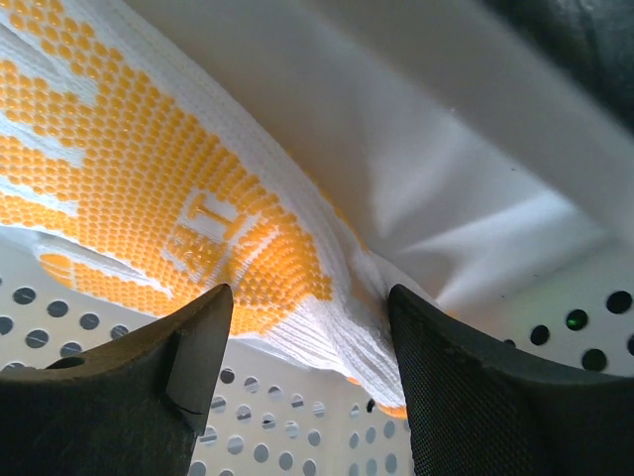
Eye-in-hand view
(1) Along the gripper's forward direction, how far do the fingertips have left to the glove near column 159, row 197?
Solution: Around 1.3 centimetres to go.
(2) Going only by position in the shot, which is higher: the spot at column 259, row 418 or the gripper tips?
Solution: In the shot, the gripper tips appear higher than the spot at column 259, row 418.
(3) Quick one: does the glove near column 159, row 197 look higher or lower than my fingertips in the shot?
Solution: In the shot, the glove near column 159, row 197 appears higher than the fingertips.
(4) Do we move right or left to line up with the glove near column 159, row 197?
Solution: Left, judging by the image.
